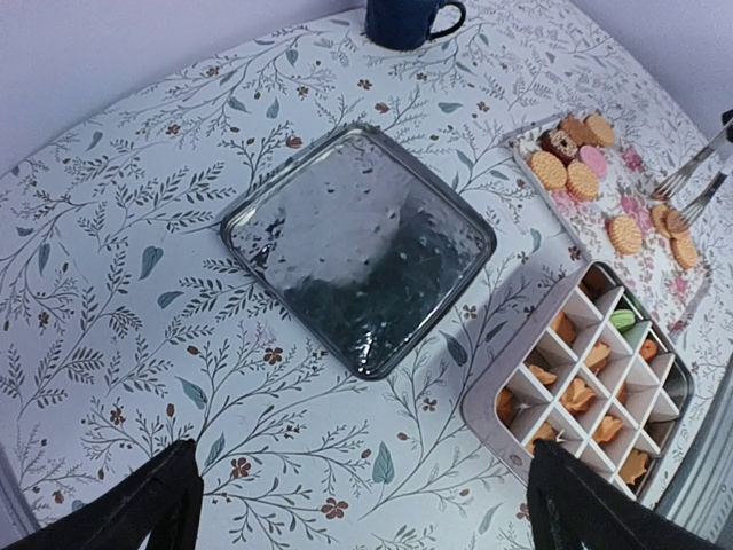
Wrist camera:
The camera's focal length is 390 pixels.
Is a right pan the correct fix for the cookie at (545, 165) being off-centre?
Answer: yes
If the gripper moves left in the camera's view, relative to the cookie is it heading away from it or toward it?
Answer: away from it
